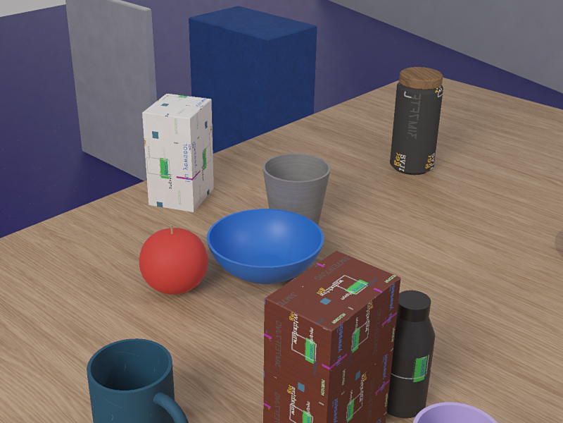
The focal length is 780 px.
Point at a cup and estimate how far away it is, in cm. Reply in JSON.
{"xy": [297, 192], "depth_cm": 96.4}
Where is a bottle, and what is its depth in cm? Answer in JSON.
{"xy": [411, 355], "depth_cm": 68.6}
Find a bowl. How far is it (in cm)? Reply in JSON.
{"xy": [264, 244], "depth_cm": 97.3}
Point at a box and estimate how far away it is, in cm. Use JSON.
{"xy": [179, 151], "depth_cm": 102.4}
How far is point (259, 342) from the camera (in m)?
0.81
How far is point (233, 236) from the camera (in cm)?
96.3
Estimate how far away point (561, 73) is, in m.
4.07
